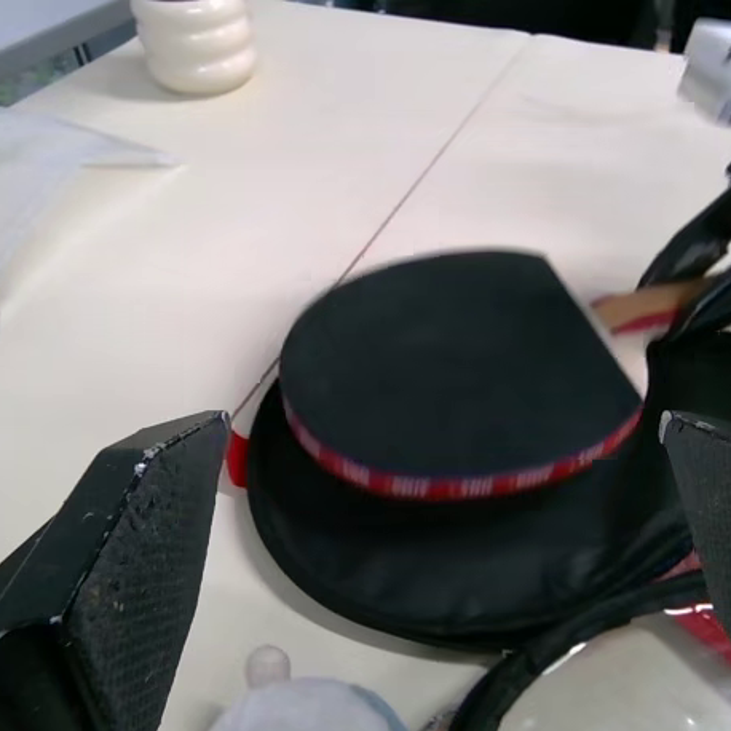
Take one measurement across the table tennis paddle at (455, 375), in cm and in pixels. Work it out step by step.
Physical size ≈ 14.7 cm
Edges: (281, 375), (624, 375)
Size in pixels = 624 - 281 = 343 px
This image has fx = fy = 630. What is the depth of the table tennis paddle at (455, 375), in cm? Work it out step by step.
Depth = focal length · physical size / size in pixels = 630 · 14.7 / 343 = 27.0 cm
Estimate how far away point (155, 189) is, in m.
0.446
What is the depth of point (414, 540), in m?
0.251
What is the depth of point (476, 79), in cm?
56.7
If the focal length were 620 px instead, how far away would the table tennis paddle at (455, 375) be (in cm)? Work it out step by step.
Depth = focal length · physical size / size in pixels = 620 · 14.7 / 343 = 26.6 cm
